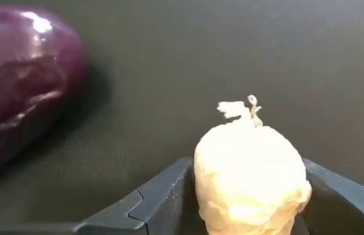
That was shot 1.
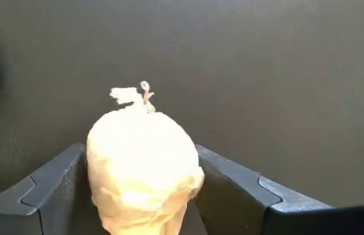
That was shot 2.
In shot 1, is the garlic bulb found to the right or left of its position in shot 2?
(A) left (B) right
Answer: B
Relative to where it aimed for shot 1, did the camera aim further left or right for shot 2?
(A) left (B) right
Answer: B
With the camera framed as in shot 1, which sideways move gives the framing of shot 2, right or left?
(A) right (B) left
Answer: A
